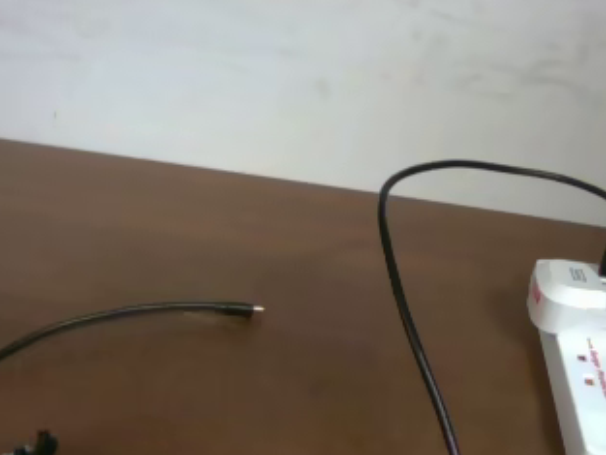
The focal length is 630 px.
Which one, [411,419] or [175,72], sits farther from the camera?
[175,72]

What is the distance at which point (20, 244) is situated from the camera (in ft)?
1.635

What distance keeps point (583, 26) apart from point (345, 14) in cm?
20.7

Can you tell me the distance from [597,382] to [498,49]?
324 mm

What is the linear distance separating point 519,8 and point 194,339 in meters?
0.386

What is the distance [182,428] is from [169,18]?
0.401 m

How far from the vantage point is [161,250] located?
0.501 m

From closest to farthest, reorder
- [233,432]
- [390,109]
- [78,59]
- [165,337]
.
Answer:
1. [233,432]
2. [165,337]
3. [390,109]
4. [78,59]

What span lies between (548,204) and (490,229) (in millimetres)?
76

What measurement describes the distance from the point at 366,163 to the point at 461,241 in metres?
0.129

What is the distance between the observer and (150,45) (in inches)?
24.10

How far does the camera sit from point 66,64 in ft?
2.093

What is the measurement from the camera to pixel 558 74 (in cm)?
54.8

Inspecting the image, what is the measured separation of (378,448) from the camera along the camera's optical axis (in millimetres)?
325

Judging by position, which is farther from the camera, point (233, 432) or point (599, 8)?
point (599, 8)

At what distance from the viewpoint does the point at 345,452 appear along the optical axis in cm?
32.2

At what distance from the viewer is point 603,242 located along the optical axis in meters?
0.561

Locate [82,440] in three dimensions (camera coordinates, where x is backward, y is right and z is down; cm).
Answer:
(-32.3, -11.0, 10.8)

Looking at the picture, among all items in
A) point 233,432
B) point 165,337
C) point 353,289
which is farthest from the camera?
point 353,289

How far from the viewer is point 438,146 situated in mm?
598

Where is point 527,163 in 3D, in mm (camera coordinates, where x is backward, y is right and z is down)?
(-587, 216, -61)

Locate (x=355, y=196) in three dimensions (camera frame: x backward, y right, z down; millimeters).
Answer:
(-618, 53, -30)

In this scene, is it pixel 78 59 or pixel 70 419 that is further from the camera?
pixel 78 59
